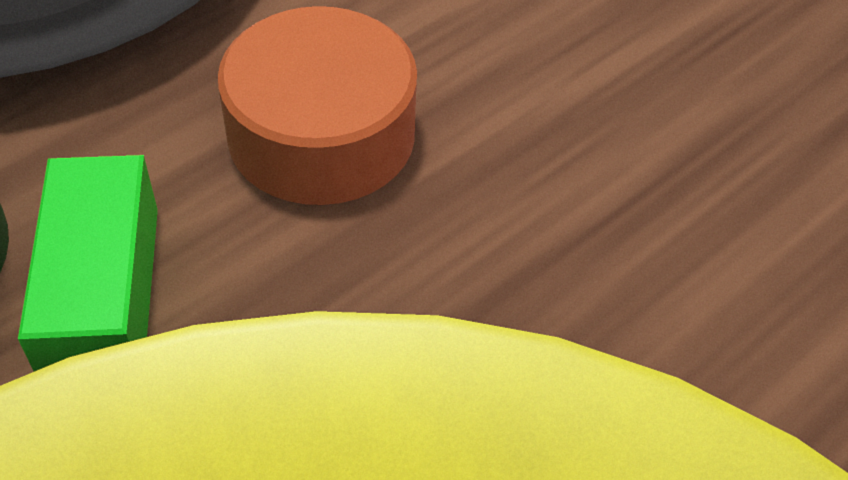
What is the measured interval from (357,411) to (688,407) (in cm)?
5.9

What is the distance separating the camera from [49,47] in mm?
261

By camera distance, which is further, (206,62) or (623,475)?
(206,62)

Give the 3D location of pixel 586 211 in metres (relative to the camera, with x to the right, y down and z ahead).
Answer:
(0.037, -0.007, 0.255)

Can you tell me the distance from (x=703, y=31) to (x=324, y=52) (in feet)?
0.346

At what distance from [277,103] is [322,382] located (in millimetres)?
69

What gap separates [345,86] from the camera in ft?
0.804

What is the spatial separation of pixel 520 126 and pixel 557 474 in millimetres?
100

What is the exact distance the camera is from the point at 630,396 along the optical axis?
199 millimetres

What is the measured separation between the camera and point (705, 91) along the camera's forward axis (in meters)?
0.279

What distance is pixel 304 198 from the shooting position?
0.250 m

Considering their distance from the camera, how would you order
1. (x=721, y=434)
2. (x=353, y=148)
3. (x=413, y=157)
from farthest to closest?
(x=413, y=157) → (x=353, y=148) → (x=721, y=434)

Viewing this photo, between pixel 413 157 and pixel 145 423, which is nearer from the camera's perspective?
pixel 145 423

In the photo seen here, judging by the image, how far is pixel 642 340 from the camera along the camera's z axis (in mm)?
234

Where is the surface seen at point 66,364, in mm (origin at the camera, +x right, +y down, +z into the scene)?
(-64, 22, 197)

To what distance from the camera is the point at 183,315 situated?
9.21 inches

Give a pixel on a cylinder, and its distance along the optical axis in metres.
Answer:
(318,104), 0.241 metres

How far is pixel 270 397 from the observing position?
0.658 ft
